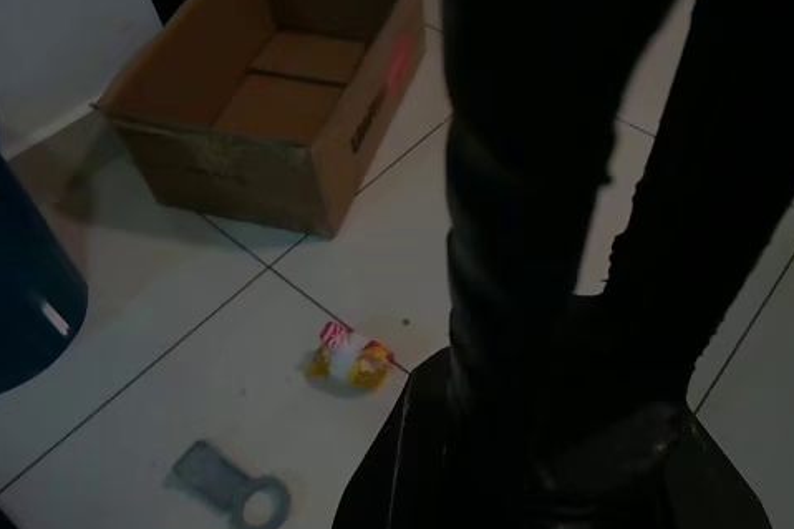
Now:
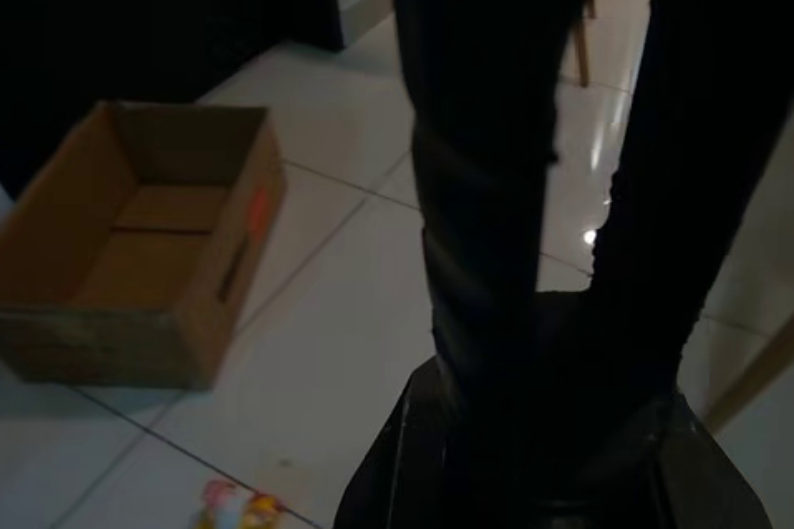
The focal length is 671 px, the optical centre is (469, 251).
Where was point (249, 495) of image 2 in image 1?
[363, 342]
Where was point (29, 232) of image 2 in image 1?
[175, 56]
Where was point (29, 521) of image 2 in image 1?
[157, 331]
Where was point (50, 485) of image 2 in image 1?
[178, 302]
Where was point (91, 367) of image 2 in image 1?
[223, 197]
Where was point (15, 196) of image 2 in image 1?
[165, 20]
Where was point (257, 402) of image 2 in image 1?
[377, 257]
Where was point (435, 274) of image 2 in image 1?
on the gripper
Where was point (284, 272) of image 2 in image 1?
[414, 135]
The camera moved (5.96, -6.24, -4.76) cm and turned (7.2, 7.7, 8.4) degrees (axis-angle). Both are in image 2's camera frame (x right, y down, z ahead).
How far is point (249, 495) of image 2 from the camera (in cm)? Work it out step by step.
Match in image 1: (363, 342)
Lens distortion: small
Without the rotation = (363, 342) rotated by (-7.2, -7.7, -8.4) degrees = (286, 456)
Disparity in y = 456 − 495 = -39 px
Pixels from centre = 456 − 251 = 205 px
Depth = (focal length × move down − pixels from centre × move ahead) / disparity = (671 × (-6.24) − 205 × (-4.76)) / (-39) = (-4187.04 − (-975.8)) / (-39) = -3211.24 / (-39) = 82.3 cm
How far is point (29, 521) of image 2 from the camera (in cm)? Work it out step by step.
Match in image 1: (157, 331)
Lens distortion: small
Without the rotation = (157, 331) rotated by (-7.2, -7.7, -8.4) degrees = (52, 485)
Disparity in y = 485 − 521 = -36 px
Pixels from centre = 485 − 251 = 234 px
Depth = (focal length × move down − pixels from centre × move ahead) / disparity = (671 × (-6.24) − 234 × (-4.76)) / (-36) = (-4187.04 − (-1113.84)) / (-36) = -3073.2 / (-36) = 85.4 cm
